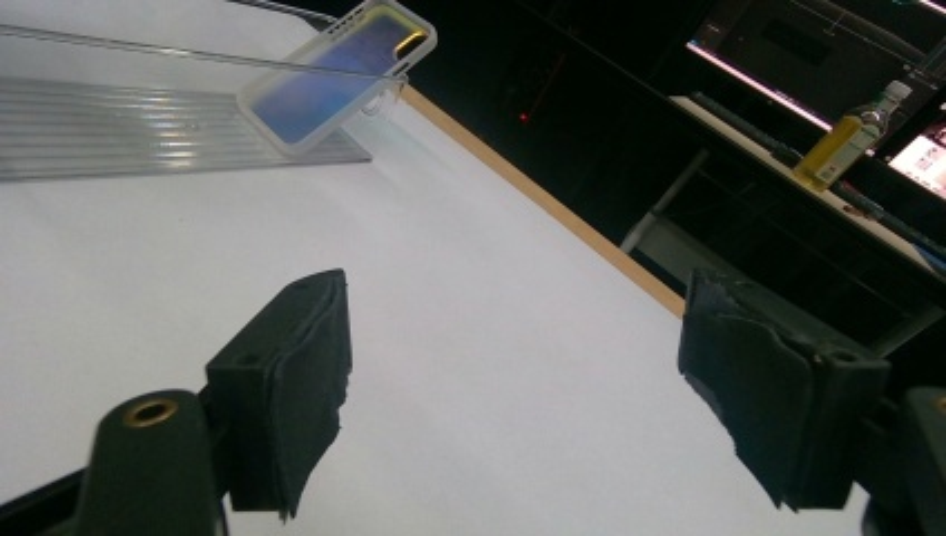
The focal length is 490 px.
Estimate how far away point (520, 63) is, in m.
1.81
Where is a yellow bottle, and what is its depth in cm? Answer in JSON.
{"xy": [857, 128], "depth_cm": 103.0}
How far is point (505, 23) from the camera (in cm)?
154.2
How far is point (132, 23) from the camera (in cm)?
33.6
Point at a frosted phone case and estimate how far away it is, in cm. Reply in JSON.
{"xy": [297, 103], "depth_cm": 34.6}
